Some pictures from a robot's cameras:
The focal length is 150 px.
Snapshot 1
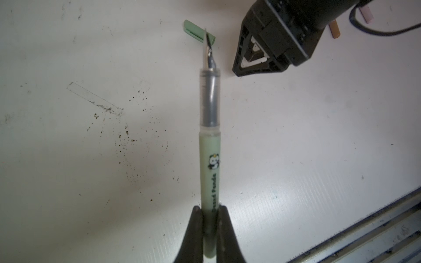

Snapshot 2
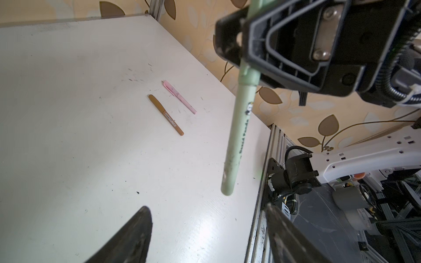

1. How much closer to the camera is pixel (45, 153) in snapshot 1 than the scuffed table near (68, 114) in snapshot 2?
9.9 cm
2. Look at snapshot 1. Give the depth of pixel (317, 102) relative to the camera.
25.5 cm
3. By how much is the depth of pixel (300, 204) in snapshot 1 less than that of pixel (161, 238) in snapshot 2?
5.7 cm
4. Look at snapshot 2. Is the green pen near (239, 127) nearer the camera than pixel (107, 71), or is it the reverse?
the green pen near (239, 127)
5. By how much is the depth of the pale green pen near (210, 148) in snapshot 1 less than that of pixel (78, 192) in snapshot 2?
16.8 cm
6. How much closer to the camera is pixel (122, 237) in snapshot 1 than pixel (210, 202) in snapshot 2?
17.2 cm
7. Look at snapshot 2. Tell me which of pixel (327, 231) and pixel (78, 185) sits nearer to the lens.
pixel (78, 185)
